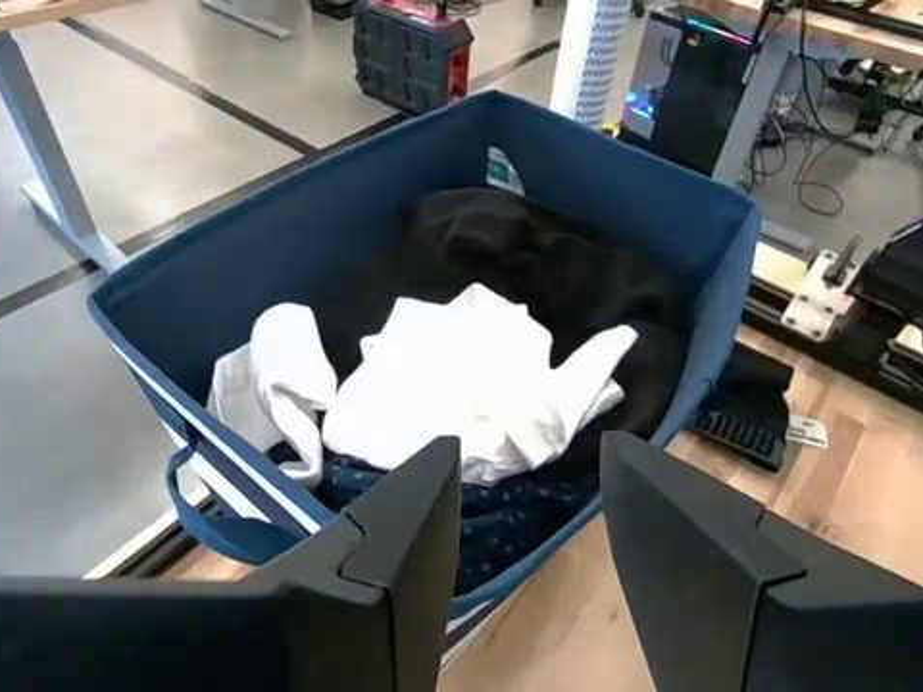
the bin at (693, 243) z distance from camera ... 44.6cm.
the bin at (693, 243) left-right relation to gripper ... Right.
